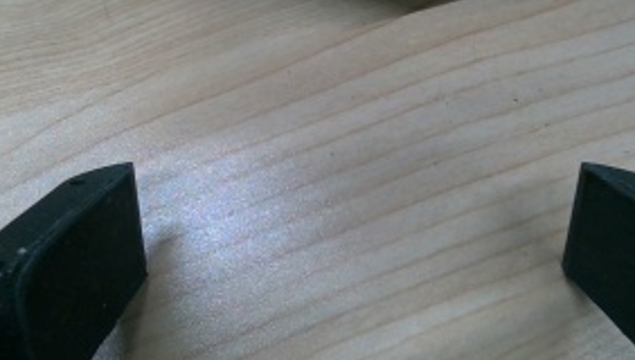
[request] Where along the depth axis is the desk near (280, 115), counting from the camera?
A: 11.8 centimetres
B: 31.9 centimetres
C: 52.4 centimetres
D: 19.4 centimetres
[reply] A
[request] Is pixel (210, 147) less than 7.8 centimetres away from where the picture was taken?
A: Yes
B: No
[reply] B
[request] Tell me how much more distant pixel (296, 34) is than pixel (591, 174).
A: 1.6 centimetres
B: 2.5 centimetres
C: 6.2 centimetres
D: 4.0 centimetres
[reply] D
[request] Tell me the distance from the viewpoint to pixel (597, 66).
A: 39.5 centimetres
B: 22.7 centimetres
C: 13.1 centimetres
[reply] C
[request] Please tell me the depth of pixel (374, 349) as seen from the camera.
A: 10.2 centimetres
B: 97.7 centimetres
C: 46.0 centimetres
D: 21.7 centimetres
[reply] A
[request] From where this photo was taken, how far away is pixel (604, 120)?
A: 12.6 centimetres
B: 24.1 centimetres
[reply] A
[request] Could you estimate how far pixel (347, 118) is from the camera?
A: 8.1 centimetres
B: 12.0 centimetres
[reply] B
